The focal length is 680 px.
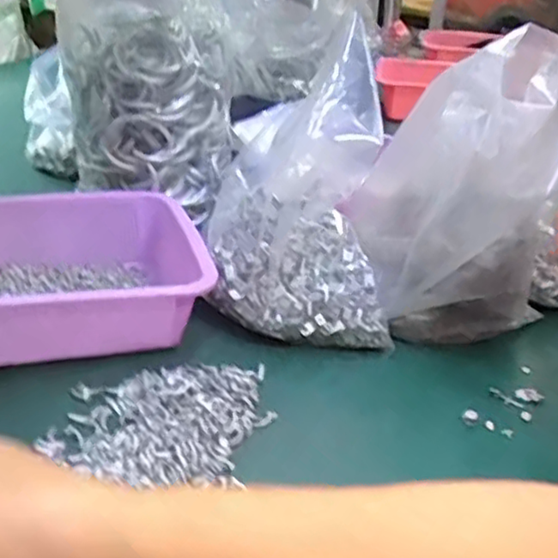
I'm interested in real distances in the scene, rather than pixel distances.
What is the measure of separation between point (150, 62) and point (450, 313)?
40.6cm

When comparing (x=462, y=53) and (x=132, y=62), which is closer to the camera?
(x=132, y=62)

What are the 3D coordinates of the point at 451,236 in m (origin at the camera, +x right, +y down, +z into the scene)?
(0.158, -0.039, 0.620)

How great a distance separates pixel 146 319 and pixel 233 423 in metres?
0.116

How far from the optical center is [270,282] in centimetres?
63.1

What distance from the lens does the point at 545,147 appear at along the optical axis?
55.3cm

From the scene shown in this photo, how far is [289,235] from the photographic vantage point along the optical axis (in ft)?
2.213

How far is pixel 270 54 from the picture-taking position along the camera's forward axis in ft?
3.682

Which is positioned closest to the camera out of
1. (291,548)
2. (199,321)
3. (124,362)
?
(291,548)

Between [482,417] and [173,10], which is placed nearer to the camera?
[482,417]

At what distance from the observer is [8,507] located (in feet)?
0.682

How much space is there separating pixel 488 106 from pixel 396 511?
37.5cm

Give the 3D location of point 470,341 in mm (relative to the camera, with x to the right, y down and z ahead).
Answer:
(183, 60, 650)

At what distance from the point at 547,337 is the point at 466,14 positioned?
1.734 meters

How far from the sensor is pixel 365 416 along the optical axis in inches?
22.05

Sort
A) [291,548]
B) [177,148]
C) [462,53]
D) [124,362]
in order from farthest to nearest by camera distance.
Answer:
[462,53] → [177,148] → [124,362] → [291,548]

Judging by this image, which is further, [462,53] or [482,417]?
[462,53]

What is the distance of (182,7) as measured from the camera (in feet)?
2.251

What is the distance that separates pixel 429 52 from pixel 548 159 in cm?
99.6

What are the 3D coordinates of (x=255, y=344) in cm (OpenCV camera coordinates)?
(-2.2, 6.0, 62.6)

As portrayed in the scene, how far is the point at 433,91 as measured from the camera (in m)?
0.620

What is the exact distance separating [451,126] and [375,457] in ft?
0.888

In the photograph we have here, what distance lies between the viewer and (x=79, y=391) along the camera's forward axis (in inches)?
21.96
